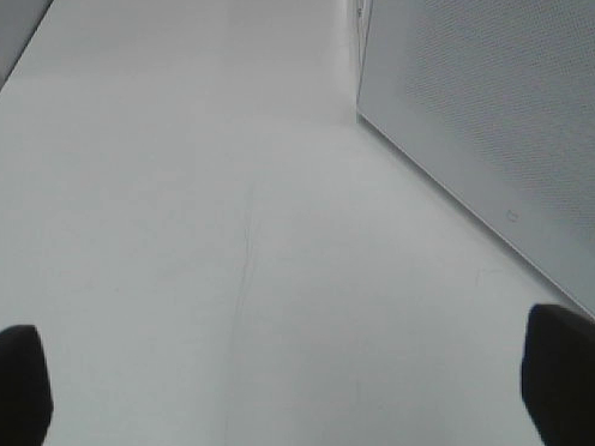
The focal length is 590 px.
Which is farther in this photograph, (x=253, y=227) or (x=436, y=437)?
(x=253, y=227)

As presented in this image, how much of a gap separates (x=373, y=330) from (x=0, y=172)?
352 millimetres

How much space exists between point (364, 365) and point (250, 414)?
0.082m

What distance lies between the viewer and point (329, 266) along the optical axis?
0.456m

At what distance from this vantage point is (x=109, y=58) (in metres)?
0.640

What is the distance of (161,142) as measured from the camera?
1.803ft

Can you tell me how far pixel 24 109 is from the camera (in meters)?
0.579

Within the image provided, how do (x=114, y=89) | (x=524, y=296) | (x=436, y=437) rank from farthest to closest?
(x=114, y=89), (x=524, y=296), (x=436, y=437)

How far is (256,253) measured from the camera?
463 mm

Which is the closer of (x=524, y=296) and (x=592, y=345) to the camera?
(x=592, y=345)

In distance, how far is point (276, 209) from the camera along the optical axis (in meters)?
0.495

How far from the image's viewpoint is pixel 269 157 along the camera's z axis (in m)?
0.538

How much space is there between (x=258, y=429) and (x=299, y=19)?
49.5cm

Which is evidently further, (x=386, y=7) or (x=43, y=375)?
(x=386, y=7)

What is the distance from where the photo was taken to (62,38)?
66.5 centimetres

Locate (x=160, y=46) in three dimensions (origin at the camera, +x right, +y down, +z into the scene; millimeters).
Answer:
(-153, -197, 657)

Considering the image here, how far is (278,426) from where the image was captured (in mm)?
372

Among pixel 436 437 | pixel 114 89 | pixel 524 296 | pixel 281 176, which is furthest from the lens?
pixel 114 89

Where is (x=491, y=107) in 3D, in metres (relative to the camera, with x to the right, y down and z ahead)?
(0.135, -0.081, 0.417)

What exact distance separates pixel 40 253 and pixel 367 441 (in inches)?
11.10

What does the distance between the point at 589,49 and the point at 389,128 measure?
223mm

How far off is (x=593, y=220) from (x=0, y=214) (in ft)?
1.456

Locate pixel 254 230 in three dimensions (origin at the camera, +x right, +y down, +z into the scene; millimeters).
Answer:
(-35, 6, 479)
